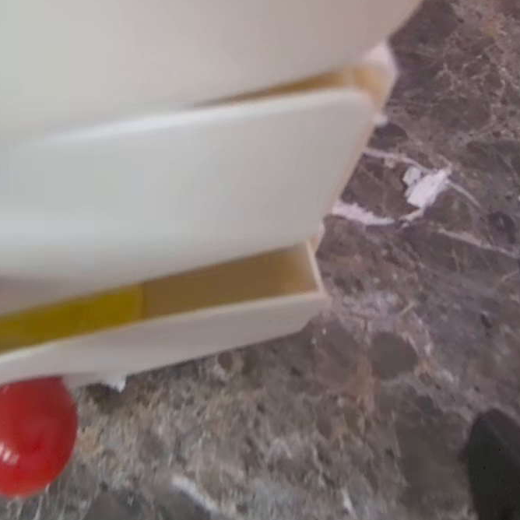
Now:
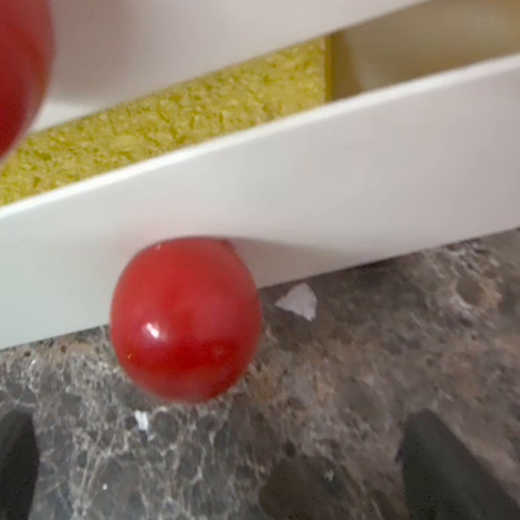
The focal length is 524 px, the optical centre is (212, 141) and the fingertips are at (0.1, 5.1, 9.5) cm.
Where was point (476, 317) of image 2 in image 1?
[228, 379]
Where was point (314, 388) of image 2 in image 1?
[122, 440]
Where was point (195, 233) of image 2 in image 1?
[36, 376]
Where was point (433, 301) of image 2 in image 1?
[203, 370]
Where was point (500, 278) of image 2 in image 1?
[244, 352]
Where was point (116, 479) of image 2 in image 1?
out of view
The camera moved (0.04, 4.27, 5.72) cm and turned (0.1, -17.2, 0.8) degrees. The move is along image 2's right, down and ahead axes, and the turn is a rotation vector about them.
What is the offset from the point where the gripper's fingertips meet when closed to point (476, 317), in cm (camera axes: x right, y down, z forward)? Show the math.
Same point in image 1: (228, 379)
Lens distortion: small
With the camera's turn undone = (228, 379) rotated by (-0.1, 17.2, -0.8) degrees = (396, 393)
Shift in x = 396 - 476 = -80 px
Pixels from centre = 396 - 212 = 184 px
Depth = (focal length * move right - pixels from centre * move ahead) / shift = (524 * 0.04 - 184 * 5.72) / (-80) = (20.96 - 1052.48) / (-80) = -1031.52 / (-80) = 12.9 cm
Right of the camera ~ 6.5 cm
Down from the camera ~ 4.1 cm
From the fingertips = (right, down, depth) - fingertips = (6.5, 4.1, 12.9) - (0.1, 5.1, 9.5) = (6.4, -1.0, 3.4) cm
Would closing now pinch that exact spot? no
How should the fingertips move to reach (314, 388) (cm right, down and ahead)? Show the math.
Same point in image 1: (122, 440)
Lens distortion: small, but non-square pixels can throw off triangulation
Depth ~ 13.1 cm
Right of the camera ~ 2.5 cm
Down from the camera ~ 5.8 cm
From the fingertips = (right, down, depth) - fingertips = (2.5, 5.8, 13.1) - (0.1, 5.1, 9.5) = (2.4, 0.7, 3.6) cm
Would closing now pinch that exact spot? no
